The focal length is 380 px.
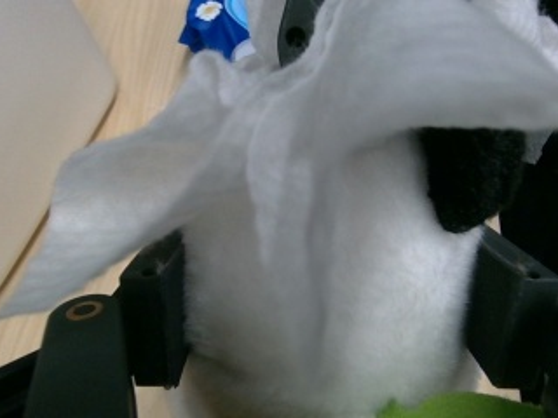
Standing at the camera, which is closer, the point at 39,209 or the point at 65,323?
the point at 65,323

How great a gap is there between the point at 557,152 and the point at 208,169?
557 mm

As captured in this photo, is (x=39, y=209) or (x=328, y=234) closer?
(x=328, y=234)

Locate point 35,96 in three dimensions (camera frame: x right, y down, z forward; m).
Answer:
(-0.171, -0.079, 0.267)

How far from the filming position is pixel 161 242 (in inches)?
3.34

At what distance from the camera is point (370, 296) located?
0.254ft

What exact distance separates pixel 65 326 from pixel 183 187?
0.113 feet

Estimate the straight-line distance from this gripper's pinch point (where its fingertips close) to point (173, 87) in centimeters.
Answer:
30.0

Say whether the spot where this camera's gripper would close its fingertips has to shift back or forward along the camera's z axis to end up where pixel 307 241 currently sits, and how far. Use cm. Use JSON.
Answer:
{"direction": "back", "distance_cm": 3.6}

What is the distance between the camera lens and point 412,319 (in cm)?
7.8

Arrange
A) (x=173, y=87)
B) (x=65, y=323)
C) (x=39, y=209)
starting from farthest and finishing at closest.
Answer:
(x=173, y=87)
(x=39, y=209)
(x=65, y=323)

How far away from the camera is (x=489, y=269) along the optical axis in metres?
0.08

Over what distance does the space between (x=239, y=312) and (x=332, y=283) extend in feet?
0.07

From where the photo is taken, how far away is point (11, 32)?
0.776ft

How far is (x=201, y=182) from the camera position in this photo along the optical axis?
82mm

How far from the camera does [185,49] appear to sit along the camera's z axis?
0.38m

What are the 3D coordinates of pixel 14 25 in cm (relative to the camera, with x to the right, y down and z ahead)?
(-16.4, -11.4, 23.7)

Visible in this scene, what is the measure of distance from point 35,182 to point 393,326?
0.30m

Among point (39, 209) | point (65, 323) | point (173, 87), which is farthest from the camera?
point (173, 87)

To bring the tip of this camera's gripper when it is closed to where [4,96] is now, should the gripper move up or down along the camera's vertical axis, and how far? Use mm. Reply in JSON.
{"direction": "up", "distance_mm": 80}

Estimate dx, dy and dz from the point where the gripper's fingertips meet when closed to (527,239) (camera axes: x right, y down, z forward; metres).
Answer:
(0.253, 0.025, 0.282)

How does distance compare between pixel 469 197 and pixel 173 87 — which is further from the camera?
pixel 173 87

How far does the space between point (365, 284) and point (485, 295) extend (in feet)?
0.08

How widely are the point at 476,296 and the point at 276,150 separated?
5.3 cm

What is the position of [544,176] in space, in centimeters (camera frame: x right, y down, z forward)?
(33.4, -4.1, 46.6)

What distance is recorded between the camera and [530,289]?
0.07 meters

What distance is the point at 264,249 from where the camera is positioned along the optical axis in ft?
0.26
